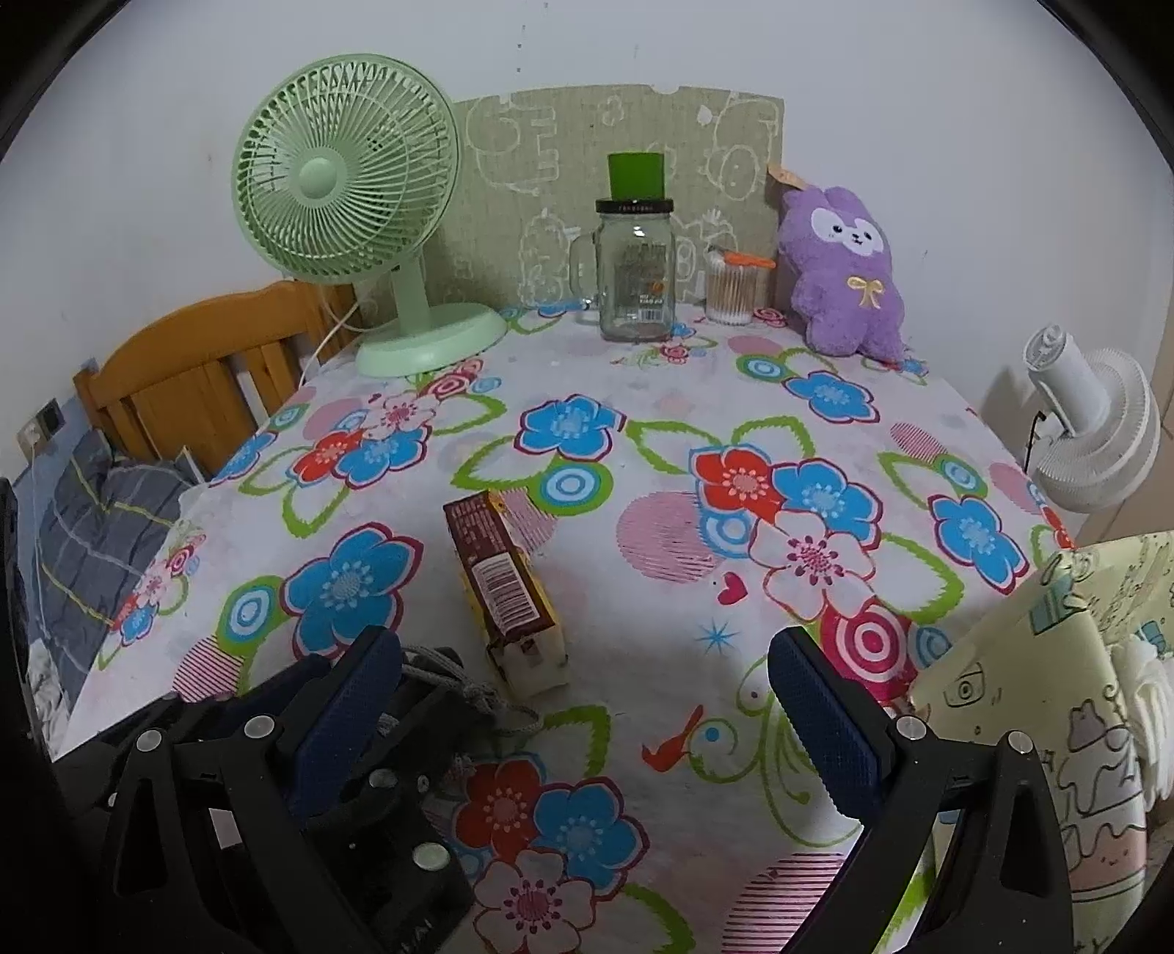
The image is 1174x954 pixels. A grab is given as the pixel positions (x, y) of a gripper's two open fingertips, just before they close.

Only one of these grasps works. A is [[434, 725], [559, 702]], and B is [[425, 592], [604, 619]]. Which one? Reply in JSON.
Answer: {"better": "B", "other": "slips"}

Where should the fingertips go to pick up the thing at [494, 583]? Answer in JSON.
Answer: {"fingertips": [[451, 623], [563, 589]]}

